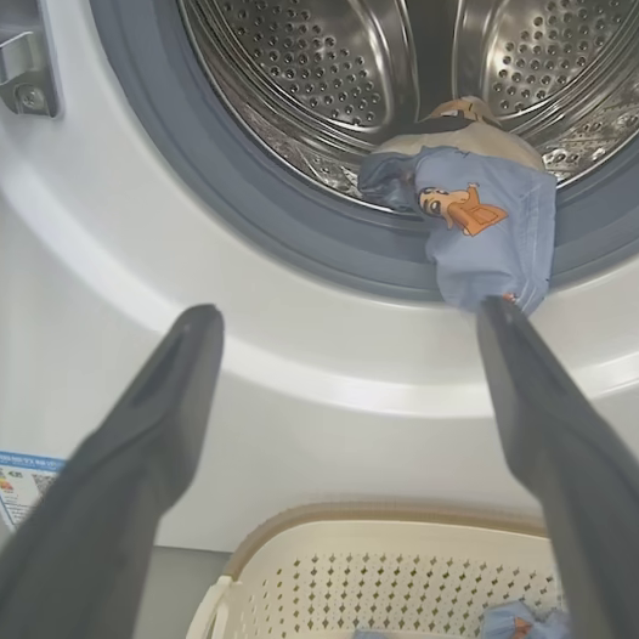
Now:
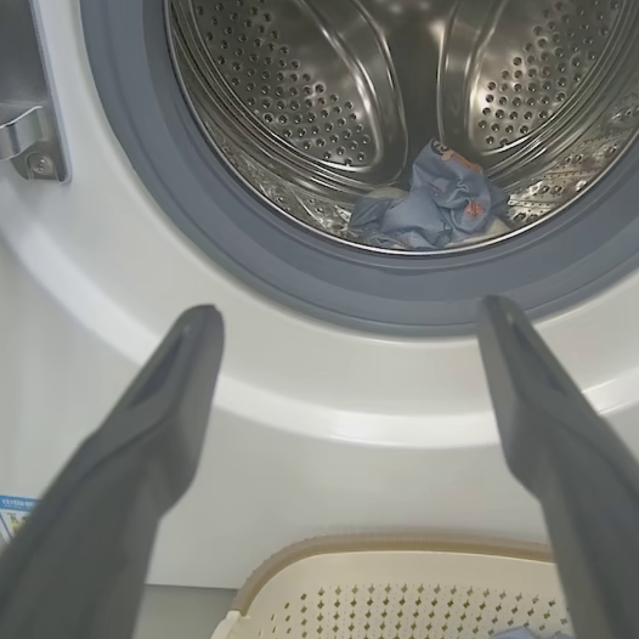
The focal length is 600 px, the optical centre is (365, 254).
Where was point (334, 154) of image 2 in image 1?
[342, 113]
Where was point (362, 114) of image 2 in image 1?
[373, 71]
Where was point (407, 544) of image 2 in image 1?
[405, 515]
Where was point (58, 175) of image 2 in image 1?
[50, 110]
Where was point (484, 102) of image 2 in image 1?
[500, 64]
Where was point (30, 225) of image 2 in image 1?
[18, 162]
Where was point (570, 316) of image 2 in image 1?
[584, 288]
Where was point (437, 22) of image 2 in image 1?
out of view
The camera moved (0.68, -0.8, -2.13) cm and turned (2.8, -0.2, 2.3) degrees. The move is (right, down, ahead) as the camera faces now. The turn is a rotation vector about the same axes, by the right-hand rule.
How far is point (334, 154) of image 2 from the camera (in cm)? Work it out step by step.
In image 1: (342, 113)
Lens distortion: small
Corrected for the turn = (342, 113) rotated by (-2.8, 0.2, -2.3) degrees = (339, 145)
Disparity in y = 145 − 154 = -9 px, too small to triangulate
Depth ≈ 70.0 cm
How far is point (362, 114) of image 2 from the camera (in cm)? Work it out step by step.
In image 1: (373, 71)
Lens distortion: small
Corrected for the turn = (373, 71) rotated by (-2.8, 0.2, -2.3) degrees = (368, 102)
Disparity in y = 102 − 114 = -12 px
Pixels from centre = 102 − 254 = -152 px
Depth = (focal length × move down − pixels from centre × move ahead) ÷ disparity = (600 × (-0.8) − (-152) × (-2.13)) ÷ (-12) = (-480 − 323.76) ÷ (-12) = -803.76 ÷ (-12) = 67.0 cm
